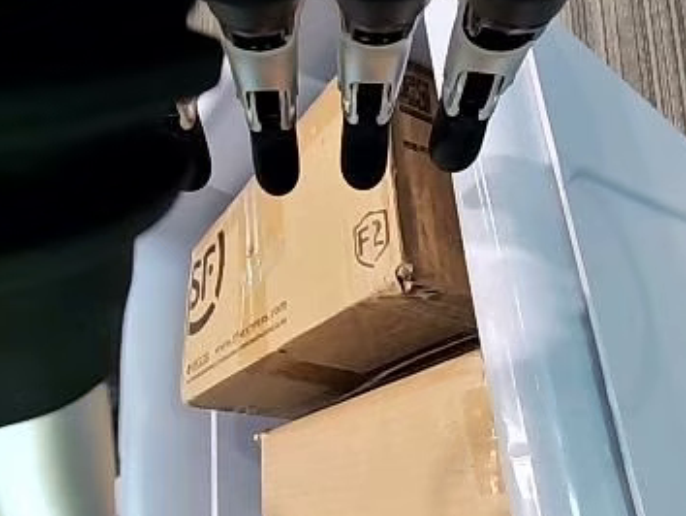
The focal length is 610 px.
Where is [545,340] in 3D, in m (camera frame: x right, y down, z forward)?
(0.054, 0.022, 0.162)

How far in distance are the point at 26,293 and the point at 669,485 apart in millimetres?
249

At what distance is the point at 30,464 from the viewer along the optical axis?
65mm

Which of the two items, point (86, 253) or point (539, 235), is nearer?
point (86, 253)

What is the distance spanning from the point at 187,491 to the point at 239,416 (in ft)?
0.241

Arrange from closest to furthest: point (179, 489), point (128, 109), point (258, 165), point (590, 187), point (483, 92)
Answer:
point (128, 109), point (483, 92), point (258, 165), point (590, 187), point (179, 489)

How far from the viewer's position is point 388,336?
33.8cm

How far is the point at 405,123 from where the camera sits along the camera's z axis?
0.318m

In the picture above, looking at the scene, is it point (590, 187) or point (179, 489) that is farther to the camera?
point (179, 489)

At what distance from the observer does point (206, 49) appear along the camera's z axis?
62mm

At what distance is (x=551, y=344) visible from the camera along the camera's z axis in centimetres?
16.1

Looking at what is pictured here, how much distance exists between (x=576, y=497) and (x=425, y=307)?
157 mm

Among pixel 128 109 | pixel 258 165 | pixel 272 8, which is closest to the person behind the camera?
pixel 128 109

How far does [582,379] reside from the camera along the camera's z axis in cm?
15.8

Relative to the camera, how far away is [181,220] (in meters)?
0.551

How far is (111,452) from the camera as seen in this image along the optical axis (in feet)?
0.243

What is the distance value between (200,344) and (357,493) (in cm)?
19.3

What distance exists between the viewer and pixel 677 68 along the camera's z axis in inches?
25.70

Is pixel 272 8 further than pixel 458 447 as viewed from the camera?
No

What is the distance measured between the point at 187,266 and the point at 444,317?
307 mm

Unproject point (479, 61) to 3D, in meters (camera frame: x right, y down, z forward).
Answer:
(0.027, -0.038, 0.122)

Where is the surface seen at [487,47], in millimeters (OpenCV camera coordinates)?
(27, -39, 116)

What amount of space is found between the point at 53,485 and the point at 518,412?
0.122m
